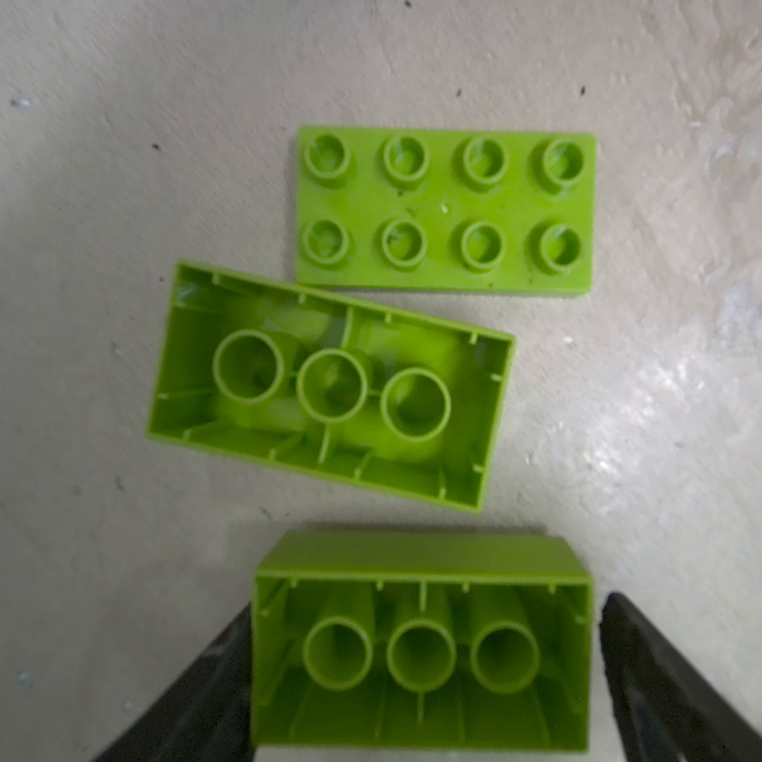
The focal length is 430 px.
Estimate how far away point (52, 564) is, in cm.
10.3
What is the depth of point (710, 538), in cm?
10.2
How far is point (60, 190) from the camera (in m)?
0.100
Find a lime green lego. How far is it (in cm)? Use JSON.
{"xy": [421, 661], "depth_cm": 8.4}
